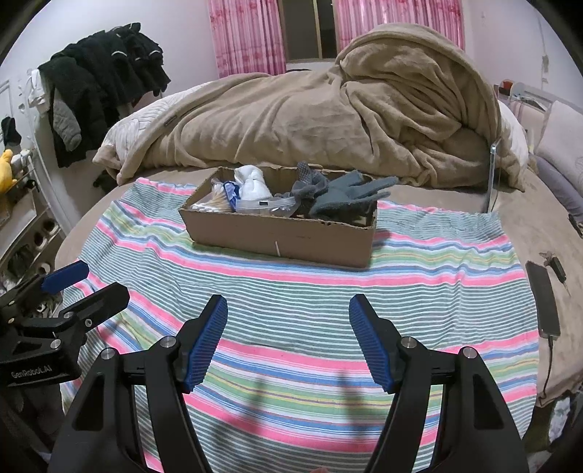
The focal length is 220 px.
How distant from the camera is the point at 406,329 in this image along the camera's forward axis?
190 millimetres

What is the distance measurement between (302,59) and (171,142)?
2.620 m

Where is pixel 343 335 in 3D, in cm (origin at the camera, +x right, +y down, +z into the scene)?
(5.5, 9.5, 20.3)

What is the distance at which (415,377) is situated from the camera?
5.6 cm

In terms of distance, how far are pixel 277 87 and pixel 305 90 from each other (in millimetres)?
93

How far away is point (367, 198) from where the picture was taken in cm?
24.3

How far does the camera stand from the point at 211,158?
57.8 centimetres

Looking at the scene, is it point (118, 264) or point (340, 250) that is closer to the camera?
point (340, 250)

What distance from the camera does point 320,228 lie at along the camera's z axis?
0.231 meters

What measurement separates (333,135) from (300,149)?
0.269 feet

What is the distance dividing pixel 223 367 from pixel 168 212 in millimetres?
342

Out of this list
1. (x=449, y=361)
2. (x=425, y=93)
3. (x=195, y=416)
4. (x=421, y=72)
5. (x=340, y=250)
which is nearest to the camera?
(x=449, y=361)

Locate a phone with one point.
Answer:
(545, 298)

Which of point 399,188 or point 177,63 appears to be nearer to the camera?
point 399,188

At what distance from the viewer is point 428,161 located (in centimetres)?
41.0

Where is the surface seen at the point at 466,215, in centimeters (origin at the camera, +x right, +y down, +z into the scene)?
(32.0, -4.1, 30.7)

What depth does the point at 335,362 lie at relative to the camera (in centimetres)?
18.7

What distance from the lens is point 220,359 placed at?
0.658 ft
